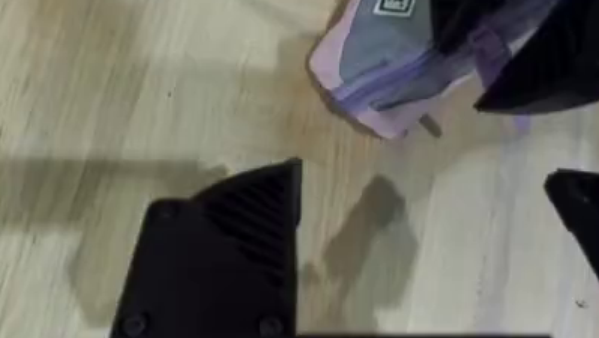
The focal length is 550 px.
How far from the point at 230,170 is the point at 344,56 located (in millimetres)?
88

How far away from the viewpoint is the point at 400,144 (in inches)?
13.34

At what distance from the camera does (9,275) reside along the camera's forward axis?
256 millimetres

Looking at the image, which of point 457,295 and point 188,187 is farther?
point 457,295

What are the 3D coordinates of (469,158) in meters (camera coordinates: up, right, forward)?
(0.007, 0.111, 0.356)

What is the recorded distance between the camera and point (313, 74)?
1.061 ft

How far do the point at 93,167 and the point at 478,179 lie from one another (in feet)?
0.769

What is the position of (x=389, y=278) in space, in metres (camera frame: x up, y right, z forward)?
(-0.064, 0.053, 0.325)

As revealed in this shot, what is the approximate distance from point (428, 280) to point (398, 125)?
0.316 ft

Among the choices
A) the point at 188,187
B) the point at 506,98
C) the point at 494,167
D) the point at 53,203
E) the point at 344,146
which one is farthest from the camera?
the point at 494,167

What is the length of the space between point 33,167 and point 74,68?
5.3 centimetres

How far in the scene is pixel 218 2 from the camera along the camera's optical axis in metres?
0.307

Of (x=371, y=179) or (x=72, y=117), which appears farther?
(x=371, y=179)

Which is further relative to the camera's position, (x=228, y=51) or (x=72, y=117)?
(x=228, y=51)

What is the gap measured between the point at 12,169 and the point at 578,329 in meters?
0.359

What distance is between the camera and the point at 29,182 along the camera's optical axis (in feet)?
0.865

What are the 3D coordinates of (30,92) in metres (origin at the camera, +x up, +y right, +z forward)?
(0.038, -0.132, 0.268)

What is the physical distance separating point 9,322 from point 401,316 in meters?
0.206

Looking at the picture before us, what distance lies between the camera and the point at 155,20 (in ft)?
0.964

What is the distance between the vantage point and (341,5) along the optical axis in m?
0.336

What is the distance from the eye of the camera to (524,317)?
356mm

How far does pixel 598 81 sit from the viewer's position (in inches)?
6.95

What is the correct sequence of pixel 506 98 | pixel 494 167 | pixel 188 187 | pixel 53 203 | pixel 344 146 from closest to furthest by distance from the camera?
pixel 506 98 → pixel 53 203 → pixel 188 187 → pixel 344 146 → pixel 494 167
